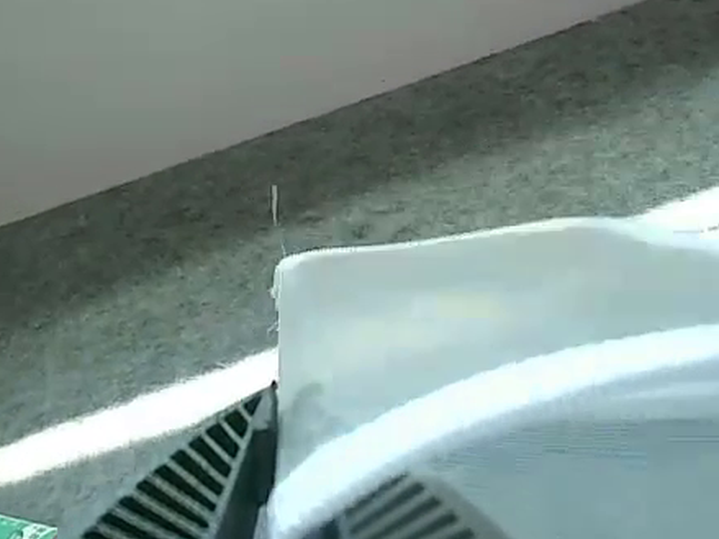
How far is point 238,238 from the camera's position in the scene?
40.2 centimetres

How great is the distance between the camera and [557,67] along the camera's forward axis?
0.477 m

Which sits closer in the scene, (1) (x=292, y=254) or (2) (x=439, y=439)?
(2) (x=439, y=439)

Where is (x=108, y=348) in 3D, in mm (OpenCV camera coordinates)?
(-122, 38, 353)

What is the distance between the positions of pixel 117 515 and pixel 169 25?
39.1 centimetres

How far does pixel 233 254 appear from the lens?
15.45 inches

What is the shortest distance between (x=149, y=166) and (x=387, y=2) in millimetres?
182

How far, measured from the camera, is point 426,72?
50.2 cm

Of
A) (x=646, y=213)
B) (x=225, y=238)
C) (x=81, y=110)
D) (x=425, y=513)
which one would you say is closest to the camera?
(x=425, y=513)

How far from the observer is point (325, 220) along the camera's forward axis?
0.400 m

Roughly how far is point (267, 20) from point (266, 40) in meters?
0.012

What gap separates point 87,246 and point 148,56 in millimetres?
119

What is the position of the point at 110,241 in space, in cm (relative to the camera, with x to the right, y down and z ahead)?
(-14.5, -1.6, 42.5)

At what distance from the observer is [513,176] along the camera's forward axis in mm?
396

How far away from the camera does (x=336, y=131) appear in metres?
0.471

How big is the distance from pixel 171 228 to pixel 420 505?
35.3cm

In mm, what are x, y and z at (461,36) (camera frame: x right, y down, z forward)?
(66, -152, 496)

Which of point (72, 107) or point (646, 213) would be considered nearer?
point (646, 213)

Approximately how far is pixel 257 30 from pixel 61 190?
0.161 m

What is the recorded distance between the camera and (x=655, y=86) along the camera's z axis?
43.7cm

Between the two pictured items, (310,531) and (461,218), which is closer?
(310,531)

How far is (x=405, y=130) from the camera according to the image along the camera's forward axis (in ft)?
1.495

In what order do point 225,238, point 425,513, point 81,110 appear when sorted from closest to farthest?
1. point 425,513
2. point 225,238
3. point 81,110
